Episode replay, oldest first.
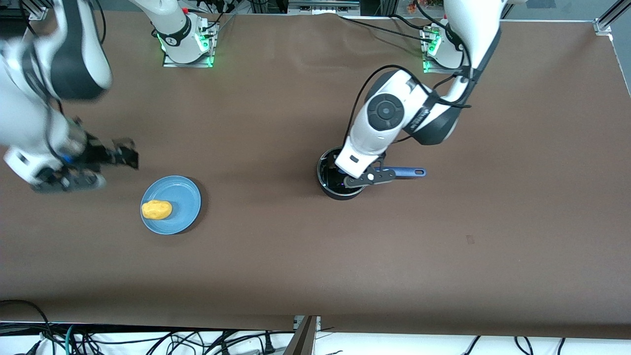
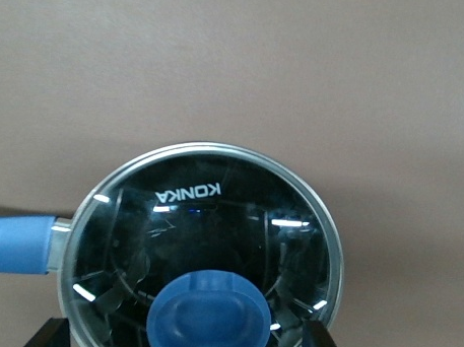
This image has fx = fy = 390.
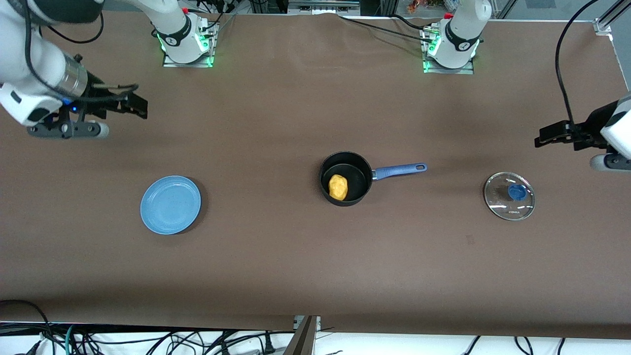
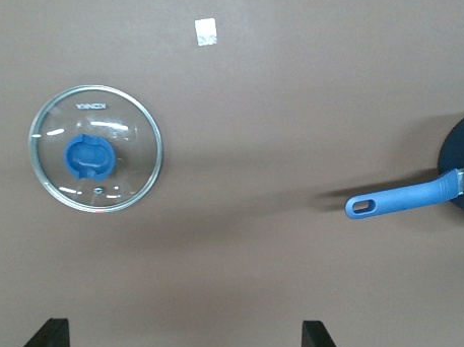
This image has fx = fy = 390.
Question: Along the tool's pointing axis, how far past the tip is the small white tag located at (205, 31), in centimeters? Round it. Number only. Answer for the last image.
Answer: 35

